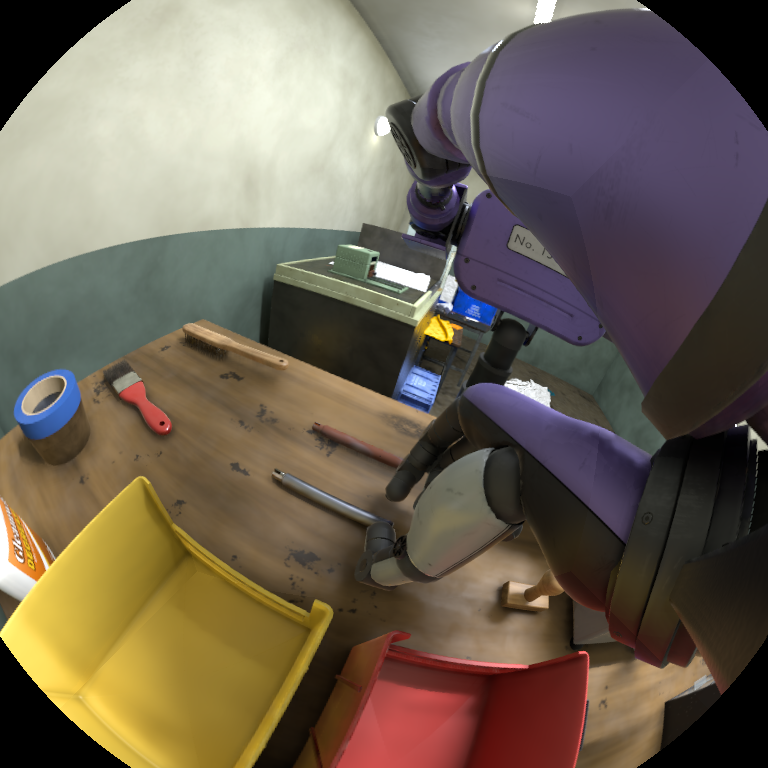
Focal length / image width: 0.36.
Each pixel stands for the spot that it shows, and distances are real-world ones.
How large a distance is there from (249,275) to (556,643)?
1713 mm

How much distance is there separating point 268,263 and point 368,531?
1.591 meters

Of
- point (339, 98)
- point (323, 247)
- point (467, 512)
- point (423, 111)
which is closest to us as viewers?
point (467, 512)

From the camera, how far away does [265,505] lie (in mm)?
265

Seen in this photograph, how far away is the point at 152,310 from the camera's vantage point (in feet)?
2.637

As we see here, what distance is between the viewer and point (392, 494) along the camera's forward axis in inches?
10.36

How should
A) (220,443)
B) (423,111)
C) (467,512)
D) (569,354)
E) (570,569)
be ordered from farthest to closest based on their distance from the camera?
(569,354) → (220,443) → (423,111) → (467,512) → (570,569)

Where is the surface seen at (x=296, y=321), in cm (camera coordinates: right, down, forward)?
(-48.6, -34.7, 146.1)

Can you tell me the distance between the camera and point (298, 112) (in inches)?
35.42

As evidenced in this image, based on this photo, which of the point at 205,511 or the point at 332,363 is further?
the point at 332,363

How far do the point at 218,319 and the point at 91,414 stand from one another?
111.8 cm

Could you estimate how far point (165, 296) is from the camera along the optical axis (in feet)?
2.763

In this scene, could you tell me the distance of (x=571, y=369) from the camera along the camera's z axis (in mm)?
3571

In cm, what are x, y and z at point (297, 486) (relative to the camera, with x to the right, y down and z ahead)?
(-9.7, 11.4, 28.5)

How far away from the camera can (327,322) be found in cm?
140.7

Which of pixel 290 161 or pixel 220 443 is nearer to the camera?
pixel 220 443

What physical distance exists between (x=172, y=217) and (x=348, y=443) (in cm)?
108.4

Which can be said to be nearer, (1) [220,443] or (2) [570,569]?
(2) [570,569]

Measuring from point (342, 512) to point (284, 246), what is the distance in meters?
1.642

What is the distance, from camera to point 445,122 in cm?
13.1

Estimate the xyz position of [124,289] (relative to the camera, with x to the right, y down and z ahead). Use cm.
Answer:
(-92.6, -33.7, 63.7)

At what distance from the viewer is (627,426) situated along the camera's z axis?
252.1 centimetres

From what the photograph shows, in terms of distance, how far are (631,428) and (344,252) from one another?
3.668 metres
